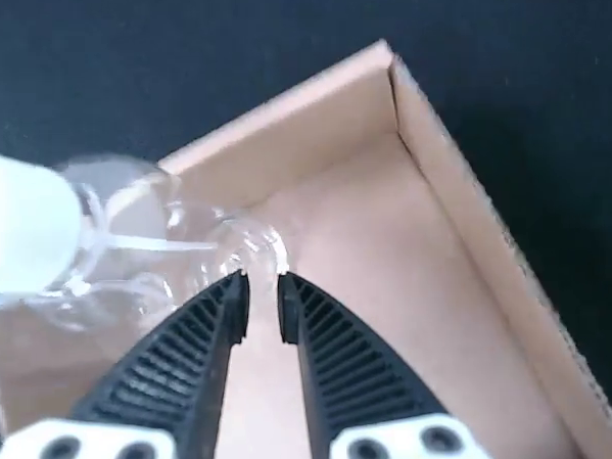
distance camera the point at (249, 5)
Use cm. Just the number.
18.9

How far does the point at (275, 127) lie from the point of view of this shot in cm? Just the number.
13.6

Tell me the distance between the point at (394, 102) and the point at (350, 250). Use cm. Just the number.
5.2

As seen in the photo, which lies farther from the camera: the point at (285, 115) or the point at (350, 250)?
point at (350, 250)

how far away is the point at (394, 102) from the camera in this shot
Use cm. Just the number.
14.8

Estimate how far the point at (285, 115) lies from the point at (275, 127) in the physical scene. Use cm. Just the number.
0.6

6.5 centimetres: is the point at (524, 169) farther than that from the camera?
yes

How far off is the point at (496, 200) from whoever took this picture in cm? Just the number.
15.5

